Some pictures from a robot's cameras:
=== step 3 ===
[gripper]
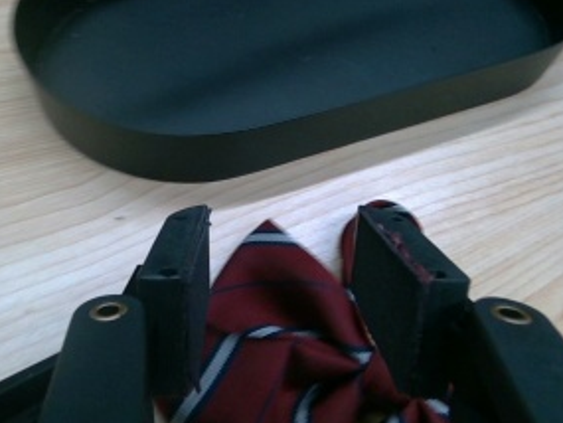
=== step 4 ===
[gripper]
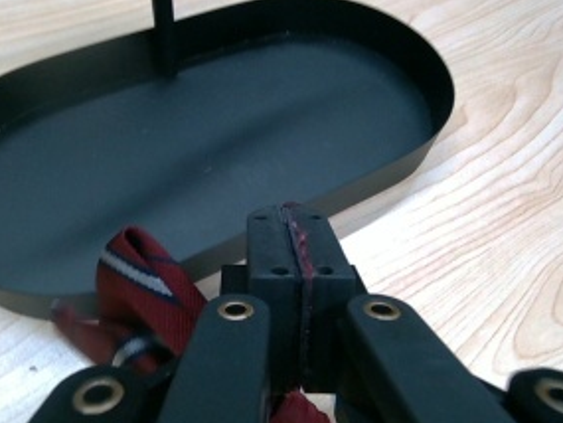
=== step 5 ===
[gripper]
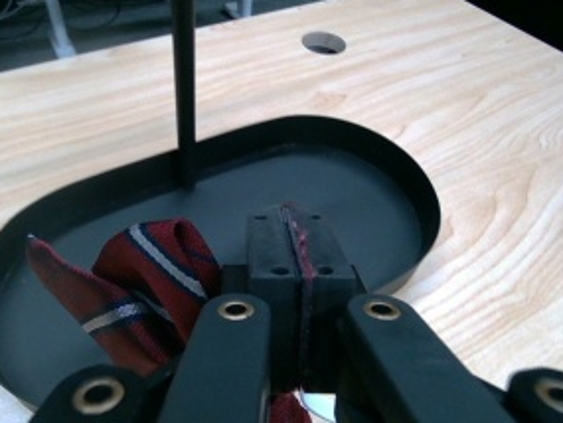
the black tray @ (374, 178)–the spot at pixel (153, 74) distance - 23 centimeters
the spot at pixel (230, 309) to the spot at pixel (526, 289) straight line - 29 centimeters
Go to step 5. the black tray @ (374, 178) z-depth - 35 centimeters
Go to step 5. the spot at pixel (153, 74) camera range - 41 centimeters
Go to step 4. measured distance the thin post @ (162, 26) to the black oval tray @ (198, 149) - 8 centimeters
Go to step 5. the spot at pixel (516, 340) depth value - 27 centimeters
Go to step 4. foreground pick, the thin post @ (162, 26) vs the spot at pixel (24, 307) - The spot at pixel (24, 307)
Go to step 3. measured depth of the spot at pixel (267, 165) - 19 centimeters
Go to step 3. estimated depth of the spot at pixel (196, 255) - 8 centimeters
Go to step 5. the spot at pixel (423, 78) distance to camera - 46 centimeters
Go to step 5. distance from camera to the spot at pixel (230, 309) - 7 centimeters
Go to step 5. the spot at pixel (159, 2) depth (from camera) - 183 centimeters
